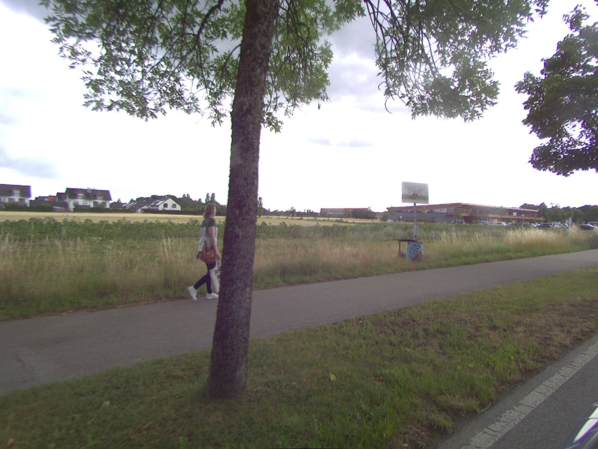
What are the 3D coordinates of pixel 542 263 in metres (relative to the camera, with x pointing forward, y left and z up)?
(13.13, -8.73, -1.33)

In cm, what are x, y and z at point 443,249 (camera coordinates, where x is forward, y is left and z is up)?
(1354, -532, -86)

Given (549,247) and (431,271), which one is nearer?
(431,271)

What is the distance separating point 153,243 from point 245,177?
51.6 feet

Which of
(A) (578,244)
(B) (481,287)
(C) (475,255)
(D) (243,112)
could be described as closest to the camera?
(D) (243,112)

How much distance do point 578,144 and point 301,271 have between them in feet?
28.6

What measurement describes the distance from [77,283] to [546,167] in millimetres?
12773

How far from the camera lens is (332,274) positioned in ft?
31.1

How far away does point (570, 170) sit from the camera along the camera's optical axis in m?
10.5

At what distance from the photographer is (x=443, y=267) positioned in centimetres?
1175

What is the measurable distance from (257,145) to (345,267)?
7.82 m

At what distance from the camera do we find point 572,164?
9.87 meters

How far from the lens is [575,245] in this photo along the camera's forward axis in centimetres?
2084

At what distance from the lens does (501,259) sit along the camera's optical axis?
14.2 metres

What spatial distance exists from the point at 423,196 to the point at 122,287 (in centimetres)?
980

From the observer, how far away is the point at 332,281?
8976mm

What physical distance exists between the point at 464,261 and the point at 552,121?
5001mm

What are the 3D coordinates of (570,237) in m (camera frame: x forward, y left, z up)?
(23.09, -17.21, -0.79)

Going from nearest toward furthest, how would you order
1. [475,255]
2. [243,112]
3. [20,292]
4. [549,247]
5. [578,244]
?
[243,112]
[20,292]
[475,255]
[549,247]
[578,244]

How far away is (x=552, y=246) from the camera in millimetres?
19106

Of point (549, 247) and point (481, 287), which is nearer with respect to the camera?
point (481, 287)

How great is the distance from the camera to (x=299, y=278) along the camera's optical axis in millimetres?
8754

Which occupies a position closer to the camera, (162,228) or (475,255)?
(475,255)
